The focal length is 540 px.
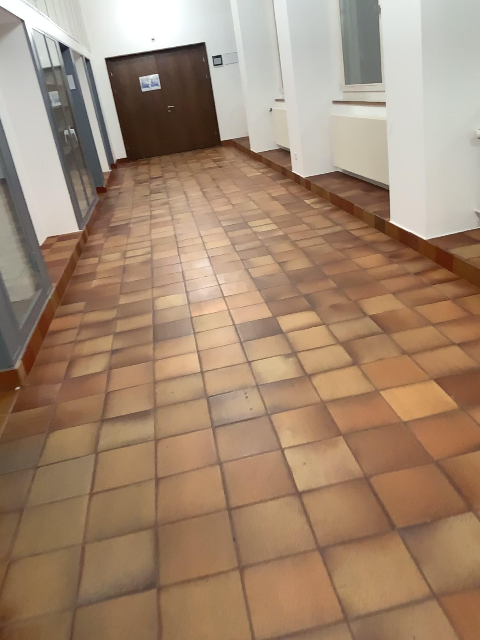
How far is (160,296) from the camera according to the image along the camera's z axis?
12.8ft

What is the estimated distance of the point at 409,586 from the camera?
1.50 m

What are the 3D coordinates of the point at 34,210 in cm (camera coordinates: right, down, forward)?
(-184, -99, 487)

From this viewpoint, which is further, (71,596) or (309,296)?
(309,296)

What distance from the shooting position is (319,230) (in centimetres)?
484

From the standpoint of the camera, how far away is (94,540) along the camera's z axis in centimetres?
184

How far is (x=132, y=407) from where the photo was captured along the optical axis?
8.49 ft

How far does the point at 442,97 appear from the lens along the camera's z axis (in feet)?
11.5

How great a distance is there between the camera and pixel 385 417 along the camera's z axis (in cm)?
222

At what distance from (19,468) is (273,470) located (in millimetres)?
1081

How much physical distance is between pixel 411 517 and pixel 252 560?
0.52 metres

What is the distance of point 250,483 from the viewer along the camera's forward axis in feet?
6.49

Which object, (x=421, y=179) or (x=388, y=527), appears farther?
(x=421, y=179)

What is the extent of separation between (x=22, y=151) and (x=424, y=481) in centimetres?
440

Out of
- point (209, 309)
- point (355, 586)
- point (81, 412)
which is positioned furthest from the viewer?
point (209, 309)

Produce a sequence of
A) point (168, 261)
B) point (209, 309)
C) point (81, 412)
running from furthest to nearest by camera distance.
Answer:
point (168, 261) → point (209, 309) → point (81, 412)

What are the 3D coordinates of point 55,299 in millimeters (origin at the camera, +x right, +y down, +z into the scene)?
(-1403, -156, 4147)

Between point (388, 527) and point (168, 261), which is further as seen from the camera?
point (168, 261)

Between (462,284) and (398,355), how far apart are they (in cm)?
97

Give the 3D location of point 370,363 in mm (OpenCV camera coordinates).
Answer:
(625, 208, 2608)

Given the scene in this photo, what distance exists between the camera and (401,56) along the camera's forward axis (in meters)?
3.60

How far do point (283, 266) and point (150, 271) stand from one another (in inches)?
44.0

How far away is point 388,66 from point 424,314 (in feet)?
6.45
